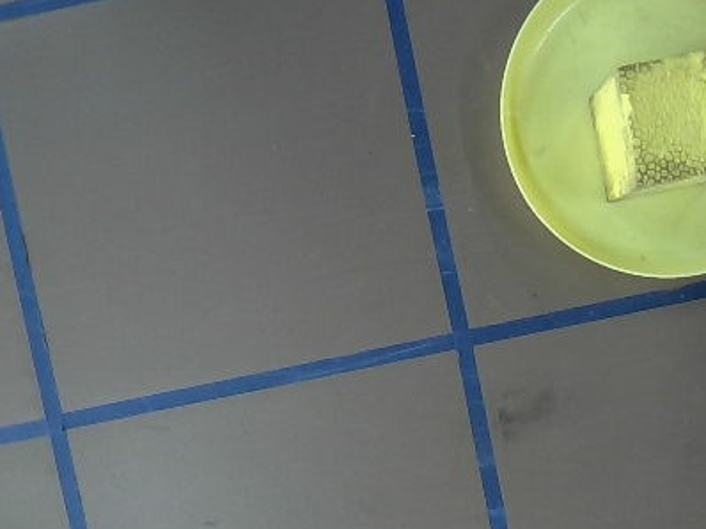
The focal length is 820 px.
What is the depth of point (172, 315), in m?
0.476
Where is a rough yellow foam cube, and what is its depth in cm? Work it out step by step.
Pixel: (667, 114)
Endpoints: (658, 60), (684, 185)
Size in the image = √((684 - 658)² + (185 - 60)²) = 128 px
Actual size ≈ 6.2 cm
Depth = focal length × actual size / size in the image = 820 × 6.2 / 128 = 39.7 cm
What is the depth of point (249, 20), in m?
0.466
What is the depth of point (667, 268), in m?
0.456
